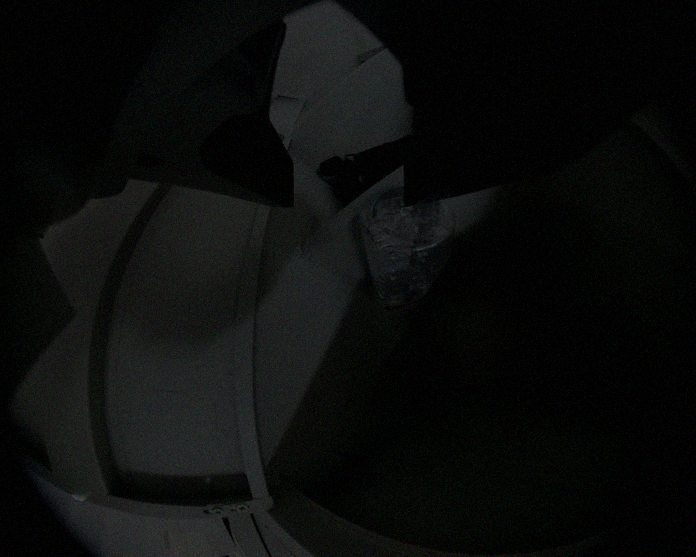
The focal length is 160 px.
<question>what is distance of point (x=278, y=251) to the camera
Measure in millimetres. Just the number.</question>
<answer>147</answer>
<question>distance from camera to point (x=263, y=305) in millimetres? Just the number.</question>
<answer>120</answer>
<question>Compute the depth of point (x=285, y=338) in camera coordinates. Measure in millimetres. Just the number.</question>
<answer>125</answer>
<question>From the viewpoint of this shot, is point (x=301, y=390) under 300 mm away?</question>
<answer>Yes</answer>
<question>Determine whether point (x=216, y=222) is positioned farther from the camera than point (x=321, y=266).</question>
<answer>No</answer>
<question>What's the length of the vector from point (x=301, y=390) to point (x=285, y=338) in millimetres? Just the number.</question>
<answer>45</answer>
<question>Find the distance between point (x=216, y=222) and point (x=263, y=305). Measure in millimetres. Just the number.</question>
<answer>76</answer>
